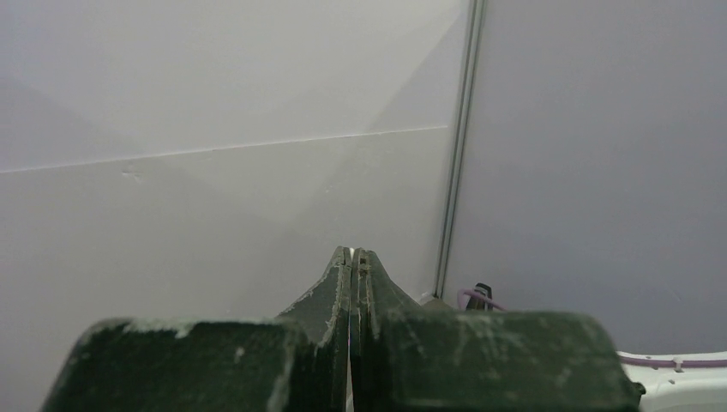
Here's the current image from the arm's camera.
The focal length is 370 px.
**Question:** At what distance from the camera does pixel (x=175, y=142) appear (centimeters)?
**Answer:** ~62.6 centimeters

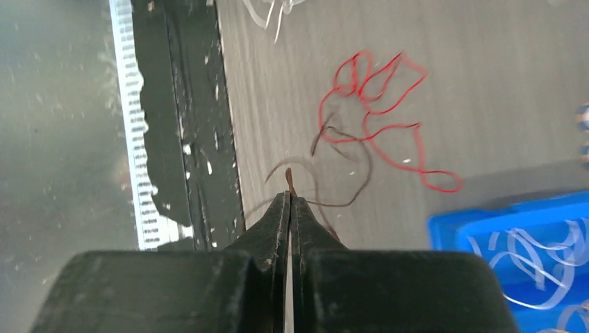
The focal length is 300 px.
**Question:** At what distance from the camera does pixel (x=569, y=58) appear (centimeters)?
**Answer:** ~32.5 centimeters

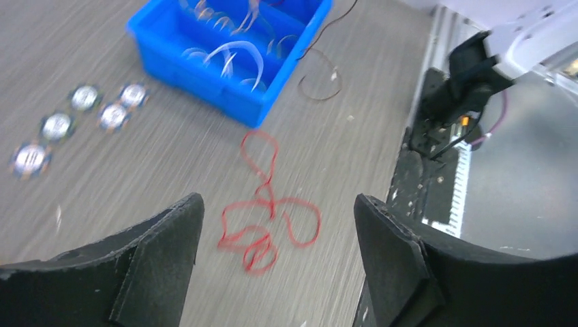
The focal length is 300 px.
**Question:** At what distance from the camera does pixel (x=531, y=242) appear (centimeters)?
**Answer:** ~48.1 centimeters

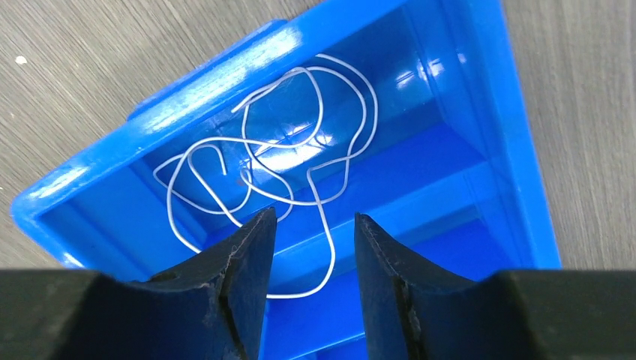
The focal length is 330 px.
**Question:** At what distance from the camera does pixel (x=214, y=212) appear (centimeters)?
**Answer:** ~21.9 centimeters

